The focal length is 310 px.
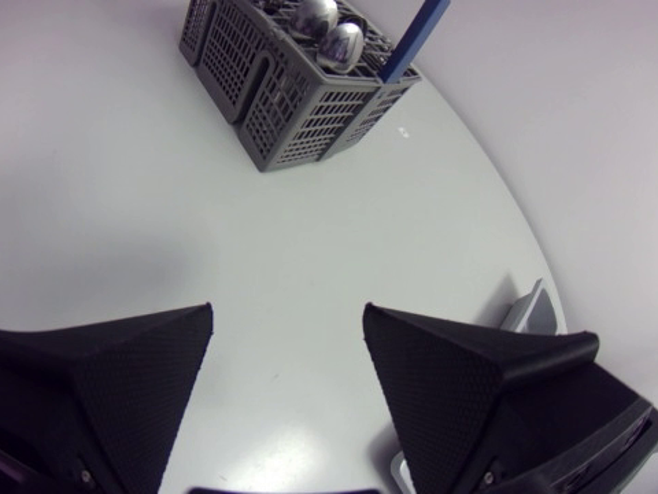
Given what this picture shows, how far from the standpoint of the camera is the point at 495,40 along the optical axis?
470 millimetres

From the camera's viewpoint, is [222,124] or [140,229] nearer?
[140,229]

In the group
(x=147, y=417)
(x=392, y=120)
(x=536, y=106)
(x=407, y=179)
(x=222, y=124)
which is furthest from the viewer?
(x=536, y=106)

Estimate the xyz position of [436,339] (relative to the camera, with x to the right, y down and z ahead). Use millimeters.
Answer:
(26, 22, 70)

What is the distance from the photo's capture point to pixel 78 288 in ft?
0.53

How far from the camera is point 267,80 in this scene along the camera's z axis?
0.21 meters

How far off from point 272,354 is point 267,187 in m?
0.14

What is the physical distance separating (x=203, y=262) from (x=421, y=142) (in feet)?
1.23

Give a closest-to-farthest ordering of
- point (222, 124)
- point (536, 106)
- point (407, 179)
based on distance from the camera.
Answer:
point (222, 124) → point (407, 179) → point (536, 106)

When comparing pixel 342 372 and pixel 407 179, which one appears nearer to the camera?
pixel 342 372

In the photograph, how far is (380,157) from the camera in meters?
0.38

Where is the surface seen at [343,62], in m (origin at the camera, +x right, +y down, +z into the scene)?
(0.013, -0.121, 0.180)

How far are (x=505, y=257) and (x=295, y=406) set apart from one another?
16.29 inches

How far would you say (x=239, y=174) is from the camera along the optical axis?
262mm

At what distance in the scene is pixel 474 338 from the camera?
0.07 meters

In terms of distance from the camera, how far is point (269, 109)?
230 mm

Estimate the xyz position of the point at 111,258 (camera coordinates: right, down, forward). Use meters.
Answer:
(-0.151, 0.010, 0.181)

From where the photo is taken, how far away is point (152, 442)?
0.06m

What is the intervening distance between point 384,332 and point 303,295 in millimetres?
157

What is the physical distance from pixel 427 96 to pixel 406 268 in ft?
1.34

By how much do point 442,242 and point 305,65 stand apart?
0.902ft

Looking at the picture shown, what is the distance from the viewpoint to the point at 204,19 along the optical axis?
0.755 feet
